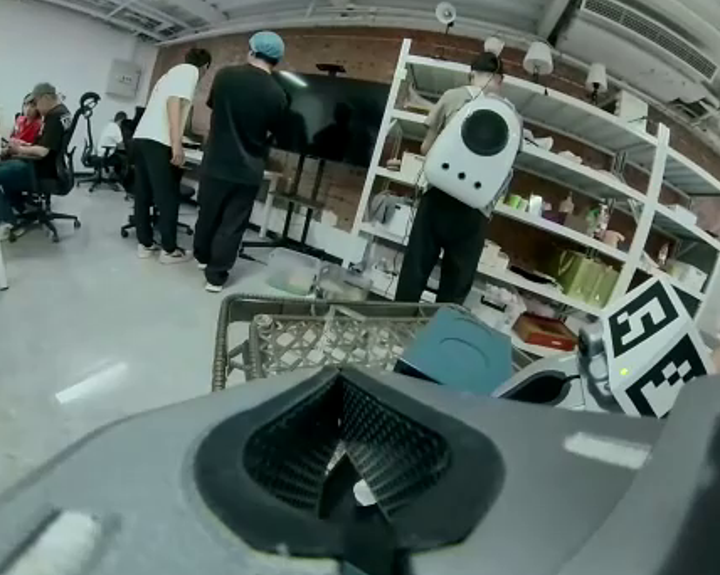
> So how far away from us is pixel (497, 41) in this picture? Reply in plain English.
3.8 ft or so.
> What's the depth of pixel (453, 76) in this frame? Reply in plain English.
Looks like 4.5 ft.
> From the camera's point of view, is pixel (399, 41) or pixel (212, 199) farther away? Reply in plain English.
Pixel (399, 41) is further away.
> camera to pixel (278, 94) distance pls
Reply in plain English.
Roughly 3.5 ft from the viewpoint.
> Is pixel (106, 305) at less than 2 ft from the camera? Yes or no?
no
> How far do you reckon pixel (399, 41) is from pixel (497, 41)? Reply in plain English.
About 3.4 ft, straight-line.
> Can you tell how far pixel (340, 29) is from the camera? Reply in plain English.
About 5.9 ft.
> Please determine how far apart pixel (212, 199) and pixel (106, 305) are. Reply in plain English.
Around 2.8 ft.
